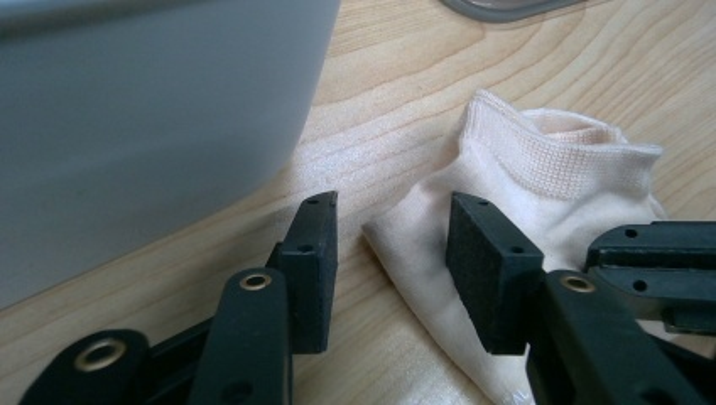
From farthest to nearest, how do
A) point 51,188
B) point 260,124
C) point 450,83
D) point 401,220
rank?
point 450,83, point 401,220, point 260,124, point 51,188

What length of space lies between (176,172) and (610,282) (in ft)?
0.338

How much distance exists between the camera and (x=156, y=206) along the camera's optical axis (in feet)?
0.260

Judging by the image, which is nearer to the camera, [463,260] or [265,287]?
[265,287]

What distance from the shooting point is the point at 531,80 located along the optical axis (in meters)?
0.170

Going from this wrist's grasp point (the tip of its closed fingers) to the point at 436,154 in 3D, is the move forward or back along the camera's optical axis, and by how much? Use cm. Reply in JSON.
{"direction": "forward", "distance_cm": 2.4}

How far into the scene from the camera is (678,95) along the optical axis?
7.78 inches

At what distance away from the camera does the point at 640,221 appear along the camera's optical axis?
10.8 centimetres

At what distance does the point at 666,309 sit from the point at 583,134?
0.056 metres

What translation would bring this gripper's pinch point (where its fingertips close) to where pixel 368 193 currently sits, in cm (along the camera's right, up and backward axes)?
(-0.6, 1.1, -1.0)

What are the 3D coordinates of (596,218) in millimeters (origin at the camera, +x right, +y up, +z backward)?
(69, -4, -105)

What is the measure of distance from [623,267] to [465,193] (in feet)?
0.145

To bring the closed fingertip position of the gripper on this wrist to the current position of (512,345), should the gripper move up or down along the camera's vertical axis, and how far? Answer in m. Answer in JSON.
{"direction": "down", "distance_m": 0.019}

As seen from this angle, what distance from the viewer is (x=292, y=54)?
6.1 cm

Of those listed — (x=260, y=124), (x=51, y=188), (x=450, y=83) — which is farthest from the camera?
(x=450, y=83)

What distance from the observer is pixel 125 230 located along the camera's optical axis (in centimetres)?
8.1

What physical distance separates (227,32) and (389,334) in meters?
0.088

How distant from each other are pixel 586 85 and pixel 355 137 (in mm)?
129

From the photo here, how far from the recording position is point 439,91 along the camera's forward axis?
0.496 ft

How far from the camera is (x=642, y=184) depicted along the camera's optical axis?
10.7cm

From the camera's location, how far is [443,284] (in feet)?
0.314

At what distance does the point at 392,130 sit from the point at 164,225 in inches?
3.26

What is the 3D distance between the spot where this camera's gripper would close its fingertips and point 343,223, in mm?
15

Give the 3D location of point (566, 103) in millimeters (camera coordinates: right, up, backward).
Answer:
(97, 46, -170)

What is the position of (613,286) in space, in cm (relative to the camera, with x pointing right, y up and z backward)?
(6.3, -2.0, -9.0)

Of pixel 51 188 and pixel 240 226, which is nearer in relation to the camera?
pixel 51 188
